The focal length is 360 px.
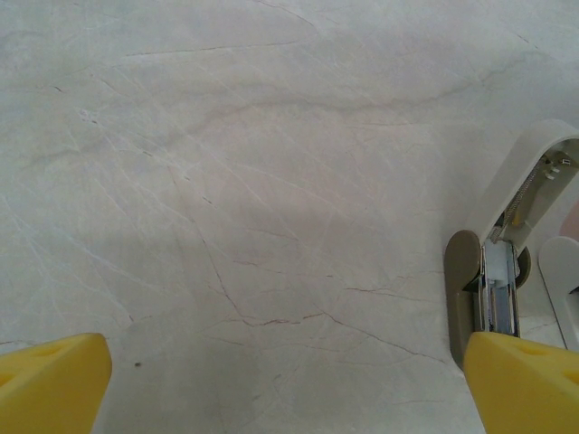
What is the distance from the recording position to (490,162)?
21.1 centimetres

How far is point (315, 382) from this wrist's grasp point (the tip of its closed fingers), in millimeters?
67

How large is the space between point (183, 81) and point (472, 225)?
16.8 centimetres

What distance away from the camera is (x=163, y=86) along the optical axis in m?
0.194

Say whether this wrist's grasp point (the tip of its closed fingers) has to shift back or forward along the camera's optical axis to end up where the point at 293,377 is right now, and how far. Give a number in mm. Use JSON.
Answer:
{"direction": "forward", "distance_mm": 55}

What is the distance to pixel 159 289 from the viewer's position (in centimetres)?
15.3

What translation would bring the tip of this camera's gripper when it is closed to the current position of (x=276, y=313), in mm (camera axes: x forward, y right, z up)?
(64, -4, -7)

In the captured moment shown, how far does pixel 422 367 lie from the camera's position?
158mm

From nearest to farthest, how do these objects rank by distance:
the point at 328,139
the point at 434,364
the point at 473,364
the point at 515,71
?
the point at 473,364 → the point at 434,364 → the point at 328,139 → the point at 515,71

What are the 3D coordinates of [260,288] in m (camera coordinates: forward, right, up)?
(0.160, -0.011, -0.032)

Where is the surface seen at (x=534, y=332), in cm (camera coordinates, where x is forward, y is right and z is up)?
(17.3, 12.3, -5.6)

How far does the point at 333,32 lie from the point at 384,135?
83mm

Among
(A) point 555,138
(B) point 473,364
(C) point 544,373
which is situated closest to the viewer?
(C) point 544,373

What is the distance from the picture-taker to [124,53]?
7.79 inches

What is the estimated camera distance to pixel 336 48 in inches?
8.90

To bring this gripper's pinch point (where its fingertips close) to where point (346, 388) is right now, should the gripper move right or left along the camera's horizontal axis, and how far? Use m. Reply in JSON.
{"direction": "right", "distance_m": 0.025}

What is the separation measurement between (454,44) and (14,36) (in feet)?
0.894

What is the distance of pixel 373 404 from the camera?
0.149 meters

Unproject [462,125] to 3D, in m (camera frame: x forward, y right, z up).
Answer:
(0.219, 0.111, 0.058)

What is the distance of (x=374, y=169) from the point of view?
19.5 cm

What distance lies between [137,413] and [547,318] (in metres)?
0.195

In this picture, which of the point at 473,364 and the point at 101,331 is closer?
the point at 473,364

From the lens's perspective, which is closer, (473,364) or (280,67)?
(473,364)

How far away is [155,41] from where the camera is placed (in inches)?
8.07

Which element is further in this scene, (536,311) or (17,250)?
(536,311)

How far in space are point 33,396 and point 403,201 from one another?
0.564 ft

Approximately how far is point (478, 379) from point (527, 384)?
0.018m
